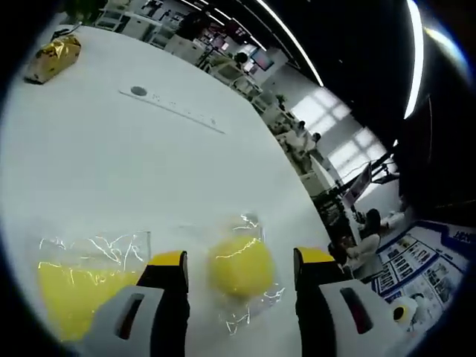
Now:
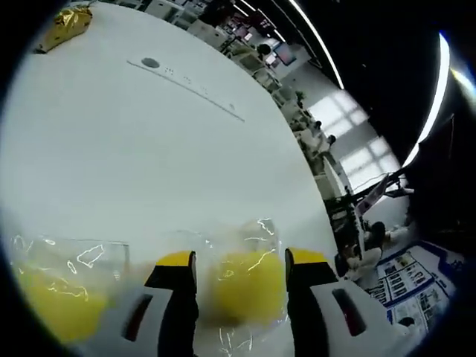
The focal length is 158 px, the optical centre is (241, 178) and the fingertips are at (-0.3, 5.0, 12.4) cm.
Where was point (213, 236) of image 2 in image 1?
[205, 227]
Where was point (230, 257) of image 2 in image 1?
[221, 244]
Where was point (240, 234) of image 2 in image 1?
[228, 225]
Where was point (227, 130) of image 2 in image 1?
[212, 144]
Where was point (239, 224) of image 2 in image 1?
[227, 218]
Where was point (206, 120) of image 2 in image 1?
[192, 138]
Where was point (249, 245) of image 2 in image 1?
[237, 233]
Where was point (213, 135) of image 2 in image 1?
[199, 150]
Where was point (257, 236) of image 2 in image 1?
[244, 225]
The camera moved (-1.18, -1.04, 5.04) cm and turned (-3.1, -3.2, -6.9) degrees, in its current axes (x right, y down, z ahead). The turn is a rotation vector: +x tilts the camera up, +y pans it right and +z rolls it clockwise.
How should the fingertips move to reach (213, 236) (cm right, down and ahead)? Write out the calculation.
In image 1: (205, 227)
Lens distortion: small
Corrected for the turn = (205, 227) rotated by (3.1, 3.2, 6.9) degrees = (210, 213)
Disparity in y = 213 − 236 = -23 px
Pixels from centre = 213 − 178 = 35 px
Depth = (focal length × move down − pixels from centre × move ahead) / disparity = (158 × (-1.04) − 35 × 5.04) / (-23) = (-164.32 − 176.4) / (-23) = -340.72 / (-23) = 14.8 cm
Right of the camera ≈ -2.8 cm
Down from the camera ≈ 5.8 cm
From the fingertips = (right, down, depth) − fingertips = (-2.8, 5.8, 14.8) − (-0.3, 5.0, 12.4) = (-2.5, 0.8, 2.4) cm
Between the fingers? no
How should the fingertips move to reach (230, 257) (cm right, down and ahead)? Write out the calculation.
In image 1: (221, 244)
Lens distortion: too large to triangulate
Estimated depth ≈ 15.6 cm
Right of the camera ≈ -1.2 cm
Down from the camera ≈ 8.6 cm
From the fingertips = (right, down, depth) − fingertips = (-1.2, 8.6, 15.6) − (-0.3, 5.0, 12.4) = (-0.9, 3.6, 3.2) cm
Between the fingers? no
